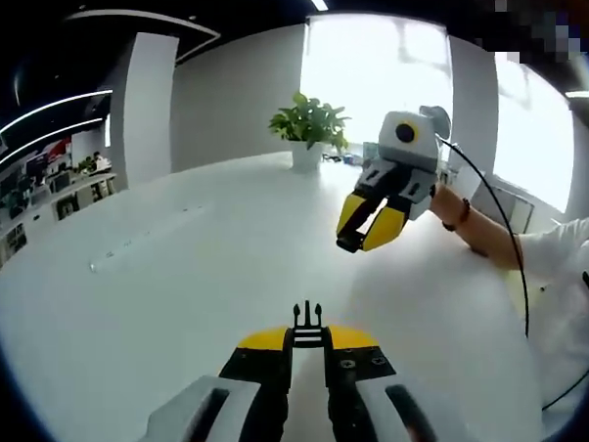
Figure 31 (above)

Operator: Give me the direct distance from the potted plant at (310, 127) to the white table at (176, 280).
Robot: about 752 millimeters
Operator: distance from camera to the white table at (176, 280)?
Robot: about 199 millimeters
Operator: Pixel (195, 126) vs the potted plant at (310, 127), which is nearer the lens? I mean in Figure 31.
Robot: the potted plant at (310, 127)
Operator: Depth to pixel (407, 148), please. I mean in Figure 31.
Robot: about 192 millimeters
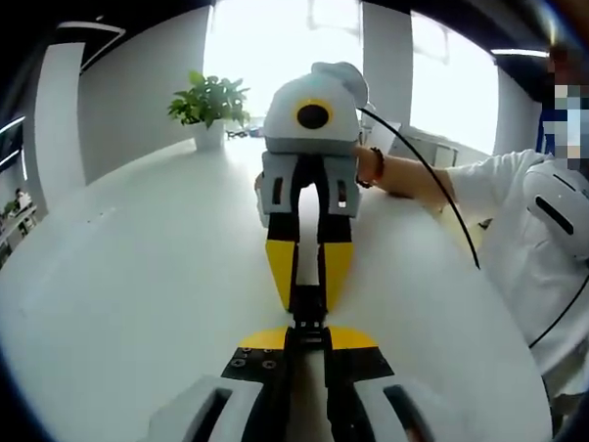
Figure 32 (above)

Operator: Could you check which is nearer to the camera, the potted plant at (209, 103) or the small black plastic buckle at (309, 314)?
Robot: the small black plastic buckle
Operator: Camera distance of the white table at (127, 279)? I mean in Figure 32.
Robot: about 146 millimeters
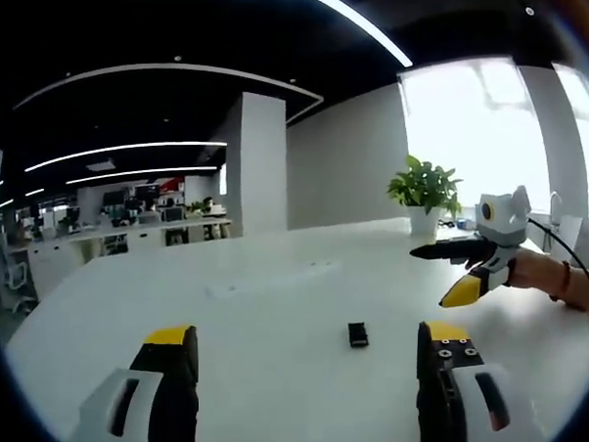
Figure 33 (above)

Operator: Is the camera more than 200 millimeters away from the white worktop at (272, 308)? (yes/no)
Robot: yes
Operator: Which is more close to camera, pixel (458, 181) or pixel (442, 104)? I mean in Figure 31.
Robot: pixel (458, 181)
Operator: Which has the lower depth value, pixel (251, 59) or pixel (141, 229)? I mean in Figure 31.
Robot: pixel (141, 229)
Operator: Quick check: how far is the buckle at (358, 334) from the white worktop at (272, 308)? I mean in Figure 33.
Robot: about 123 millimeters
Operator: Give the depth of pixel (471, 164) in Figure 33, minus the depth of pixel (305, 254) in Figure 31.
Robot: 1194 millimeters
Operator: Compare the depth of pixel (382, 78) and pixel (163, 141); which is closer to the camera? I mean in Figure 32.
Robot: pixel (382, 78)
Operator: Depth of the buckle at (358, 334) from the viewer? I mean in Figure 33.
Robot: about 182 millimeters
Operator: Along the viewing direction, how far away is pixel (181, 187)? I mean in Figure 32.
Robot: about 370 millimeters
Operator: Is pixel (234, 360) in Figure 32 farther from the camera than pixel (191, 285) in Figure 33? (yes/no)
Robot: no
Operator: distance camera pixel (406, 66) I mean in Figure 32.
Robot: about 1533 millimeters
